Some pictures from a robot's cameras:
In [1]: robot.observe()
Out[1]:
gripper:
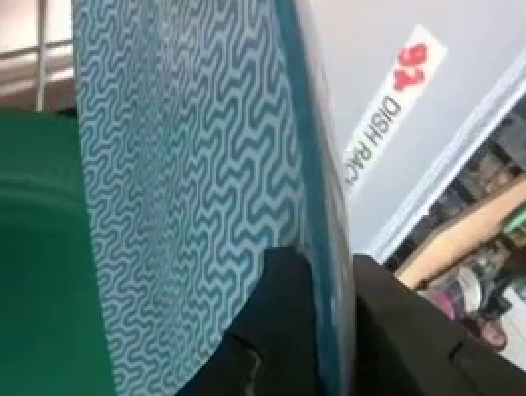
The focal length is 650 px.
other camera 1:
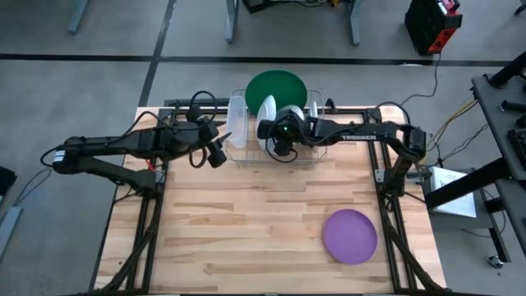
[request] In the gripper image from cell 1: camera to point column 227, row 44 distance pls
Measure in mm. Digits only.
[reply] 125
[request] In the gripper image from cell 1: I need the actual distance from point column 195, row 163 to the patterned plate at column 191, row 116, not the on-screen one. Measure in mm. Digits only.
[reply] 11
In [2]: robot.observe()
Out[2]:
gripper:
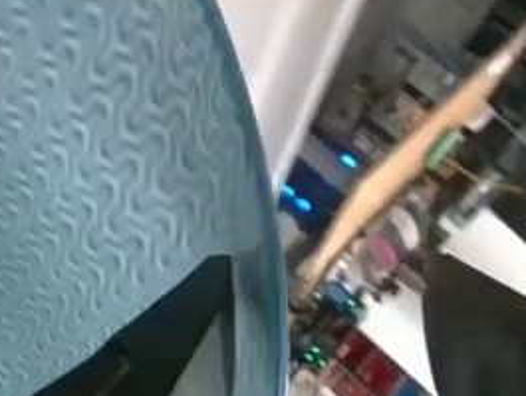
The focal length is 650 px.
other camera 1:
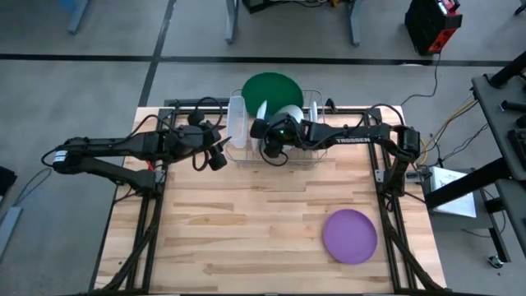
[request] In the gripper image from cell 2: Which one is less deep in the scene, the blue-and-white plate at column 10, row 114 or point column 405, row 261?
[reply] blue-and-white plate at column 10, row 114
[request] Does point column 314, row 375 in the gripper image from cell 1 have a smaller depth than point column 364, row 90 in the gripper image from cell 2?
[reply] yes
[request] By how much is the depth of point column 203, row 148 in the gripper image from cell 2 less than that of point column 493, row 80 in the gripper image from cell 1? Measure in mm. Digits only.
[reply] 111
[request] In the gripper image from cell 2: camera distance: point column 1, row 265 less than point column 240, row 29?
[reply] yes
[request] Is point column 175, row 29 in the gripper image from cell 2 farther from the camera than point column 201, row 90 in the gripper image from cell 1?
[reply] no
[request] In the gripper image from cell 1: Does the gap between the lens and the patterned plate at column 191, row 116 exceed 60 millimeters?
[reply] yes
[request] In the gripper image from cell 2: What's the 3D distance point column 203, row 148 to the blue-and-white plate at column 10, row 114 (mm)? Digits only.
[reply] 48
